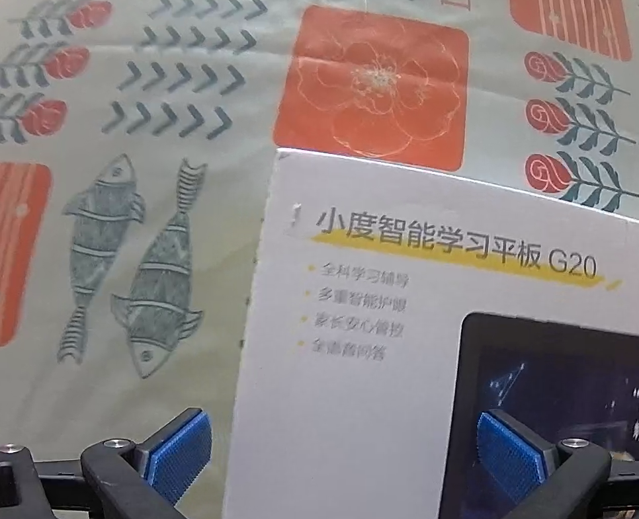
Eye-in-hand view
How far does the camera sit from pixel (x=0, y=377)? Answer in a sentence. It's roughly 20.9 cm from the lens.
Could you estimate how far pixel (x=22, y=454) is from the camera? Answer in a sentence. Its depth is about 8.3 cm.
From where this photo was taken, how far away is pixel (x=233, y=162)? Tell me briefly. Estimated at 24.1 cm.
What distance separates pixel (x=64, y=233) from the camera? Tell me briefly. About 22.8 cm from the camera.
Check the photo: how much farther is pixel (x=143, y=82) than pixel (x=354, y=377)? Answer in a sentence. The gap is 9.9 cm.
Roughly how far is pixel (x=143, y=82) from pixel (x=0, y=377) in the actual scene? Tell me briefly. ~17.4 cm
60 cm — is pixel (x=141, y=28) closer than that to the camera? Yes
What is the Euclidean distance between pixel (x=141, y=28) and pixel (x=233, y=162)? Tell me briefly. Roughly 11.2 cm.
